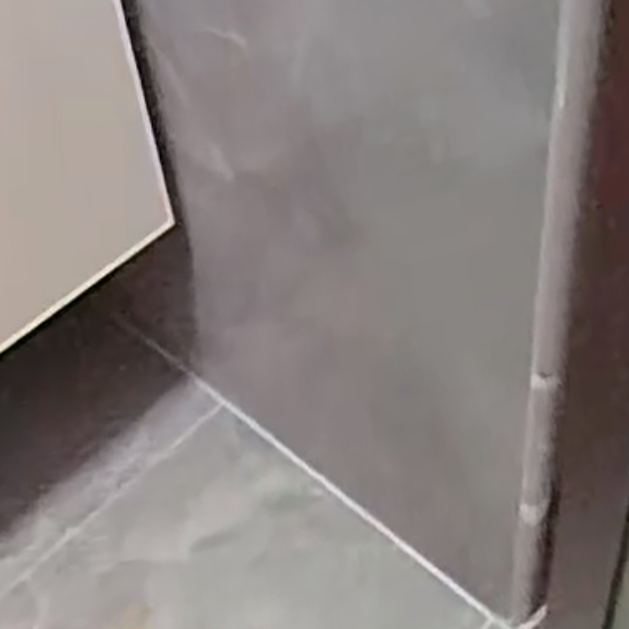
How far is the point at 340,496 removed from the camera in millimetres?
1222

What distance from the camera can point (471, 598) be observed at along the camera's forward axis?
118.2 centimetres

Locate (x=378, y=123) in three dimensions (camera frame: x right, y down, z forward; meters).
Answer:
(0.047, -0.141, 0.848)

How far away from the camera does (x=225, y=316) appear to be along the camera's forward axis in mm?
1129

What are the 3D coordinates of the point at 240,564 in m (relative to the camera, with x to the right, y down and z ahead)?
(-0.075, 0.253, 1.215)

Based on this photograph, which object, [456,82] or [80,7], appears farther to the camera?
[80,7]

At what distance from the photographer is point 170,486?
1.315 m

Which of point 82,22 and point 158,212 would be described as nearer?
point 82,22

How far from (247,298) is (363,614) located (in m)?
0.331

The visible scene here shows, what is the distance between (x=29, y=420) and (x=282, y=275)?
39.9cm

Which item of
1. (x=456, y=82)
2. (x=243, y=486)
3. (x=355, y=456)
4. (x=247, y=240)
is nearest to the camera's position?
(x=456, y=82)

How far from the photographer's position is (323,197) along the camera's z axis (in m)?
0.926

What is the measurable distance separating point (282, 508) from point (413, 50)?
2.014ft

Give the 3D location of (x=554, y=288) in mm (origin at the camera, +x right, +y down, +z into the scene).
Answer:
(170, -18, 812)

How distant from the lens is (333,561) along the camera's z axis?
119.8cm

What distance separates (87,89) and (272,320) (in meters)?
0.276

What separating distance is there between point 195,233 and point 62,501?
0.375 meters

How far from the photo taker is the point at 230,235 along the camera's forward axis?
1.050m

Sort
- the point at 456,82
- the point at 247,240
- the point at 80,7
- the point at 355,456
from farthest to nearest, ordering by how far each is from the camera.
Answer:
the point at 355,456 > the point at 247,240 > the point at 80,7 > the point at 456,82

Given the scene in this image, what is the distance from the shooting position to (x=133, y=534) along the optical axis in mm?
1257

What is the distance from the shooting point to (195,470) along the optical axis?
133.7 centimetres

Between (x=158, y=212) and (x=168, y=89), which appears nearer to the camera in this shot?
(x=168, y=89)

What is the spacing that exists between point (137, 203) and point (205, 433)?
39.3 centimetres
